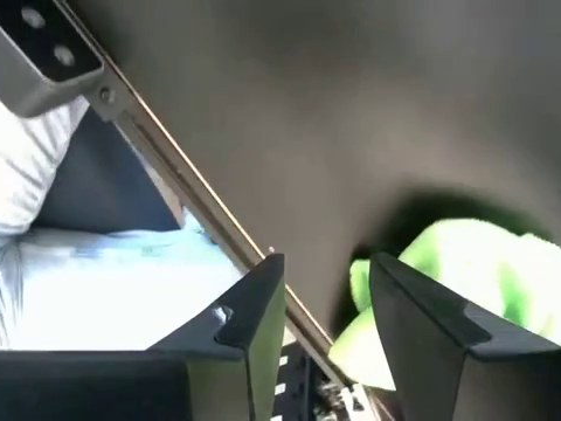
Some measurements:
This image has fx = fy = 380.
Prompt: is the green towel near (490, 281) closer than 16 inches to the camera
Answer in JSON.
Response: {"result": true}

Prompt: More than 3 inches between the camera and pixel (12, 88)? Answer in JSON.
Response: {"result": true}

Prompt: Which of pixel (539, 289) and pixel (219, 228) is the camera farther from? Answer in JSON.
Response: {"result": "pixel (219, 228)"}

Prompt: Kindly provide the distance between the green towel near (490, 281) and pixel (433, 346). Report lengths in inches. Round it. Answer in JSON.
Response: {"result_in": 6}

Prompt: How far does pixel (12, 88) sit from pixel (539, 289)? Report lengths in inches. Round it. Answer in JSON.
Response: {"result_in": 11}

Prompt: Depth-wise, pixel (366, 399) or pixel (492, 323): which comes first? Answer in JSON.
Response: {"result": "pixel (492, 323)"}

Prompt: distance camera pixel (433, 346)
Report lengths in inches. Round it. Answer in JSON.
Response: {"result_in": 3}

